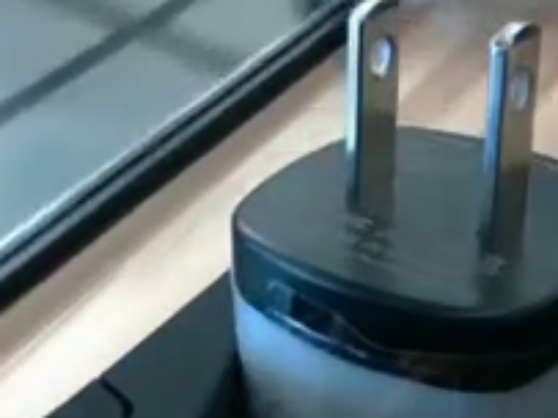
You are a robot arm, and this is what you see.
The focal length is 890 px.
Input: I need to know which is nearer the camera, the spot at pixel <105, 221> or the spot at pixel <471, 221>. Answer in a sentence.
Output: That's the spot at pixel <471, 221>.
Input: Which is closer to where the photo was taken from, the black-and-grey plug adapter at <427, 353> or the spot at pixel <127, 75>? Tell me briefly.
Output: the black-and-grey plug adapter at <427, 353>
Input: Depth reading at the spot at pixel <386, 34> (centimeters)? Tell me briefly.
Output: Around 8.1 cm.
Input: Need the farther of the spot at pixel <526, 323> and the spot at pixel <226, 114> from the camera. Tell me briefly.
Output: the spot at pixel <226, 114>
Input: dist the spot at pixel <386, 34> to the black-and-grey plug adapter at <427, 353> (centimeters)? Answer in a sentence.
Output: I'd say 3.0 cm.
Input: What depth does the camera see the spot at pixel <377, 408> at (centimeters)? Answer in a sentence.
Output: That's 7.2 cm.
